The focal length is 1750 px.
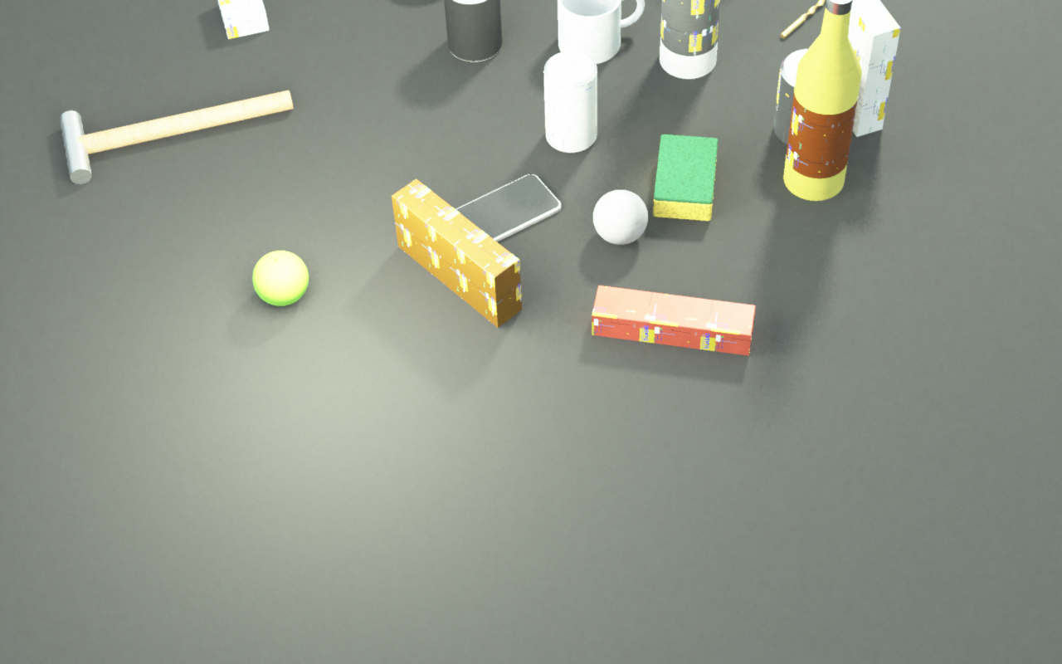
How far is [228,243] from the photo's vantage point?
2170 millimetres

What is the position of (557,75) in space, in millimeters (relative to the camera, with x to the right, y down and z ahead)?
(33, -317, 2164)

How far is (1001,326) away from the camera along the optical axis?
2056mm

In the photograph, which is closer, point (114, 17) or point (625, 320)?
point (625, 320)

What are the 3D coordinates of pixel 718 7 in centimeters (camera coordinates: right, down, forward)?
(24.3, -41.9, 226.2)

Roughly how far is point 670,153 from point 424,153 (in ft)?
1.05

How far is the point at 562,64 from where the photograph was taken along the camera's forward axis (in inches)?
85.69

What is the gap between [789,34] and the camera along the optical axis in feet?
7.79

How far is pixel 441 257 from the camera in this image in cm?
208.0

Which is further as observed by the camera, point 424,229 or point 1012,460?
point 424,229

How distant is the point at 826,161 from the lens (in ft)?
7.00

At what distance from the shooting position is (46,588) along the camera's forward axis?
187.2 centimetres

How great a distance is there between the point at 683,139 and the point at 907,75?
1.122 feet

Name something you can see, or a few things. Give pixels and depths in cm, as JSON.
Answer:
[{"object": "can", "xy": [571, 101], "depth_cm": 217.4}, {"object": "ball", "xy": [620, 217], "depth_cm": 210.1}]

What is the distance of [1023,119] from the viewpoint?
2265 mm

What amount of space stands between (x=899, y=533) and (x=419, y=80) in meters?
0.90

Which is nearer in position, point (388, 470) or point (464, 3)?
point (388, 470)

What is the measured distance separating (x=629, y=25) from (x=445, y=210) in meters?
0.47
